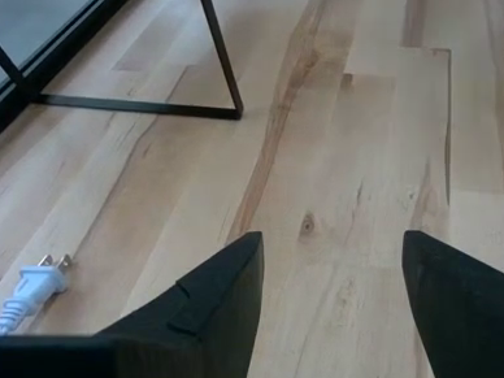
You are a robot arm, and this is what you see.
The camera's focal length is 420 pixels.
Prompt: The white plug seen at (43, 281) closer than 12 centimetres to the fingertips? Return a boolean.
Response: False

